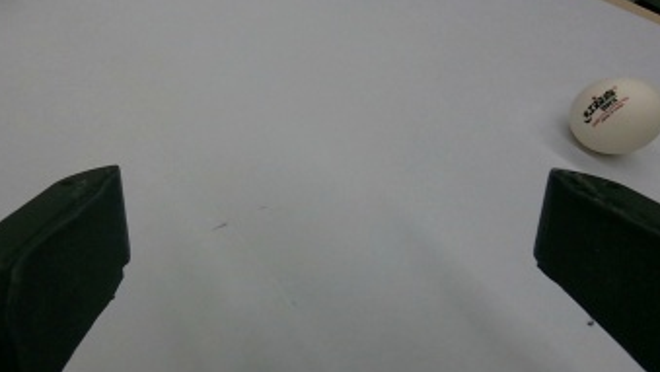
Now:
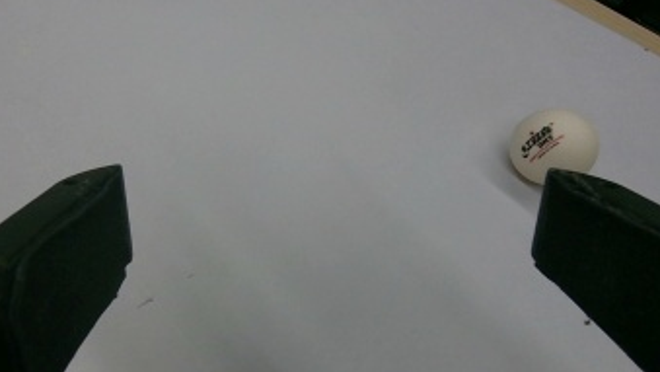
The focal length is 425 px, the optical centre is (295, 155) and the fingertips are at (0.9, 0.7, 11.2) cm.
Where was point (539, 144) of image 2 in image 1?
[603, 107]
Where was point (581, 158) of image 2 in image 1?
[647, 120]
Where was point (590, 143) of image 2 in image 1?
[657, 106]
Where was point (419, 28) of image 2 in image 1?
[471, 19]
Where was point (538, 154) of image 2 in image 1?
[601, 118]
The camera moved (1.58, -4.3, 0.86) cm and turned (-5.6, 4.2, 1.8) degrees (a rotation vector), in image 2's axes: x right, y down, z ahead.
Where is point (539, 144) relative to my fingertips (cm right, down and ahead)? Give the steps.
Match in image 1: (603, 107)
Lens distortion: small
Without the rotation = (603, 107) rotated by (5.6, -4.2, -1.8) degrees = (560, 59)
Shift in y = 59 - 144 = -85 px
Pixels from centre = 59 - 155 = -96 px
Depth = (focal length × move down - pixels from centre × move ahead) / shift = (425 × (-4.3) - (-96) × 0.86) / (-85) = (-1827.5 - (-82.56)) / (-85) = -1744.94 / (-85) = 20.5 cm
Right of the camera ≈ 11.9 cm
Down from the camera ≈ -0.5 cm
From the fingertips = (right, down, depth) - fingertips = (11.9, -0.5, 20.5) - (0.9, 0.7, 11.2) = (11.0, -1.2, 9.3) cm
Between the fingers? no
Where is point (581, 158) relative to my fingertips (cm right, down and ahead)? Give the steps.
Match in image 1: (647, 120)
Lens distortion: small
Without the rotation = (647, 120) rotated by (5.6, -4.2, -1.8) degrees = (600, 71)
Shift in y = 71 - 158 = -87 px
Pixels from centre = 71 - 155 = -84 px
Depth = (focal length × move down - pixels from centre × move ahead) / shift = (425 × (-4.3) - (-84) × 0.86) / (-87) = (-1827.5 - (-72.24)) / (-87) = -1755.26 / (-87) = 20.2 cm
Right of the camera = (x - centre x) × depth / focal length = (581 - 295) × 20.2 / 425 = 13.6 cm
Down from the camera = (y - centre y) × depth / focal length = (158 - 155) × 20.2 / 425 = 0.1 cm
From the fingertips = (right, down, depth) - fingertips = (13.6, 0.1, 20.2) - (0.9, 0.7, 11.2) = (12.7, -0.6, 9.0) cm
Between the fingers? no
